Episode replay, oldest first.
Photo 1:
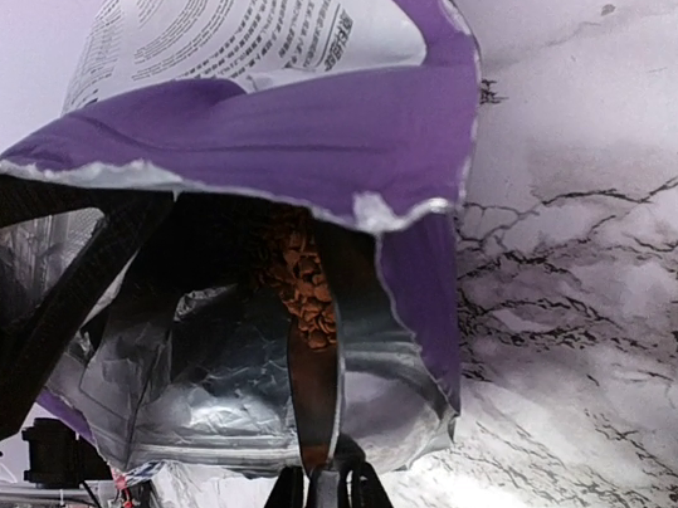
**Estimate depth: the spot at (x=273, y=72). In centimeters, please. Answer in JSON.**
{"answer_cm": 12.2}

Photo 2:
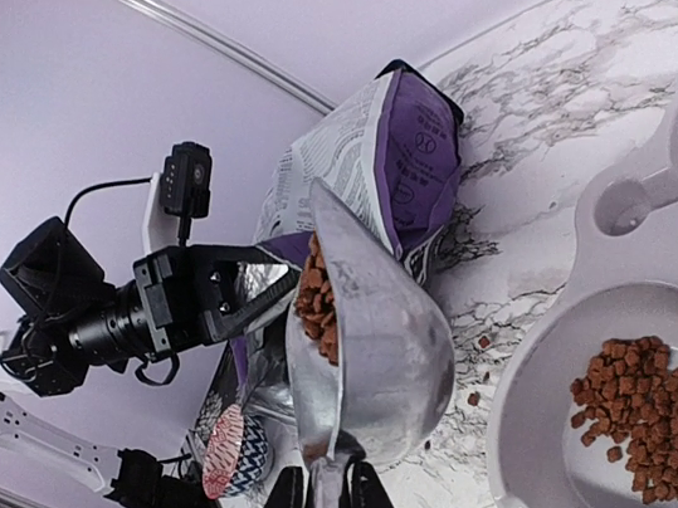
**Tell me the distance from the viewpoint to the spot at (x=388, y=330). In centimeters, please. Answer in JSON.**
{"answer_cm": 9.0}

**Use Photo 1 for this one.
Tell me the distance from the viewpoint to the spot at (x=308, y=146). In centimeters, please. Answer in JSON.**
{"answer_cm": 6.2}

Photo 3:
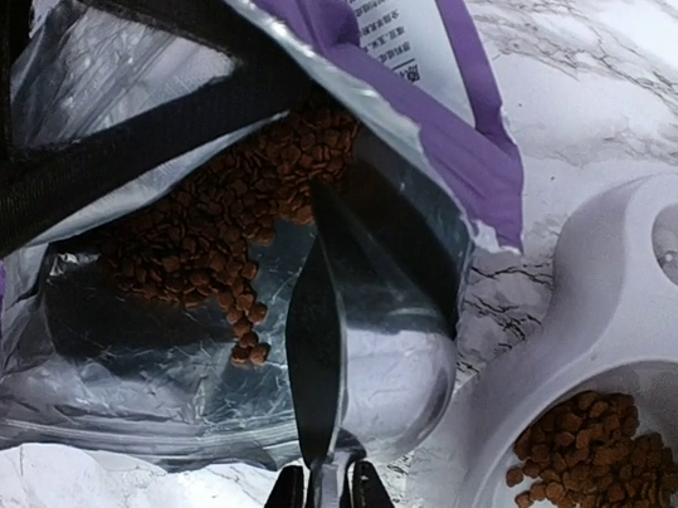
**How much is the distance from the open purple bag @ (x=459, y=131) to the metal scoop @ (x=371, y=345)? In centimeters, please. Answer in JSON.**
{"answer_cm": 5.1}

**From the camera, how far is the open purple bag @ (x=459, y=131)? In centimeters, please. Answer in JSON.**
{"answer_cm": 9.2}

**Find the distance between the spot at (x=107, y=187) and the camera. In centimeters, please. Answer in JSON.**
{"answer_cm": 6.5}

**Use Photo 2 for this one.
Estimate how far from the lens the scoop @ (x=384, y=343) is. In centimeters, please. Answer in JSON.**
{"answer_cm": 8.8}

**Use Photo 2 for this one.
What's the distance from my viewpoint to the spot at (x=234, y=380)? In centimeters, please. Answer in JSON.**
{"answer_cm": 66.2}

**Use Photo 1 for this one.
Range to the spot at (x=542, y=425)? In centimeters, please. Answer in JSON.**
{"answer_cm": 12.0}

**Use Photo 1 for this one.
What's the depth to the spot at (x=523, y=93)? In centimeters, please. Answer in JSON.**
{"answer_cm": 14.5}

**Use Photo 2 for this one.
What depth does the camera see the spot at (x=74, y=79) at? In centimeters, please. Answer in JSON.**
{"answer_cm": 68.9}

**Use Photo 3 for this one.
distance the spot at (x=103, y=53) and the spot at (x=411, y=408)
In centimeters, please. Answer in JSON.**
{"answer_cm": 9.5}

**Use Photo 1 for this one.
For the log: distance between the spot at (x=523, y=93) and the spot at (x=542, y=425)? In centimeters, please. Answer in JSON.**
{"answer_cm": 11.6}

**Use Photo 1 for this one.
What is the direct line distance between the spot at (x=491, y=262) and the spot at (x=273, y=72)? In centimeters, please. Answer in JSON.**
{"answer_cm": 9.6}

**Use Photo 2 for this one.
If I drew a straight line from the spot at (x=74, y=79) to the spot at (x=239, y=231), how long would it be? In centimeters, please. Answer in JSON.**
{"answer_cm": 45.9}

